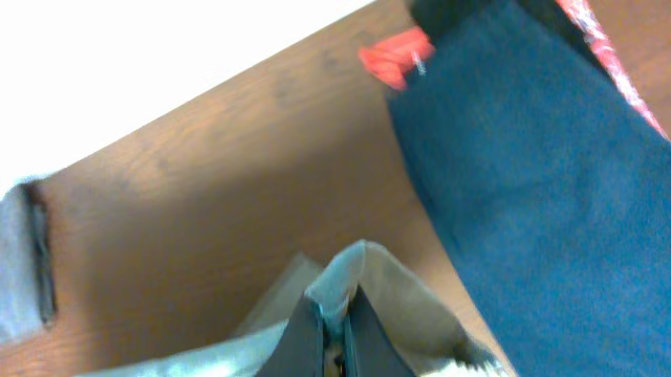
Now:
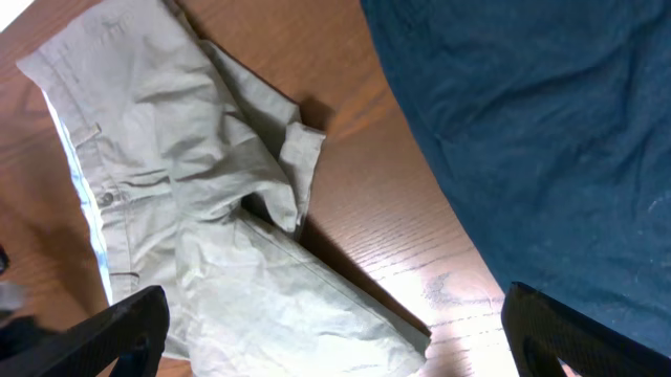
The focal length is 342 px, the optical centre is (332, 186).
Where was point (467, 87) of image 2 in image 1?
[470, 190]
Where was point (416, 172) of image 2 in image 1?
[433, 252]
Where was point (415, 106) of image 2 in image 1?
[433, 202]
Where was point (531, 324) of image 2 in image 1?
on the gripper
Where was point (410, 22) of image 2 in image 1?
[429, 145]
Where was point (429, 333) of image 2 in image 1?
out of view
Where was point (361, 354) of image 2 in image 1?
out of view
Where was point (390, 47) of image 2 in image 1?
[414, 161]
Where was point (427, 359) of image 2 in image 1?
out of view
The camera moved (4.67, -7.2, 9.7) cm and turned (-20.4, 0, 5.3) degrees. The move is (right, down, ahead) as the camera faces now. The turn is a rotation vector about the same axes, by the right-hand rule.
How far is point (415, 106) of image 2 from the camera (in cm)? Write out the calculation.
In image 1: (433, 202)
Lens distortion: small
Corrected for the turn = (433, 202) rotated by (20.4, 0, -5.3) degrees = (434, 67)
Disparity in y = 67 - 106 = -39 px
Pixels from centre = 67 - 186 = -119 px
Depth = (focal length * move down - pixels from centre * move ahead) / disparity = (342 * (-7.2) - (-119) * 9.7) / (-39) = (-2462.4 - (-1154.3)) / (-39) = -1308.1 / (-39) = 33.5 cm
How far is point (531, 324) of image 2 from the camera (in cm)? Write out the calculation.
In image 1: it moves with the camera, so can't triangulate
Estimated depth ≈ 8.2 cm
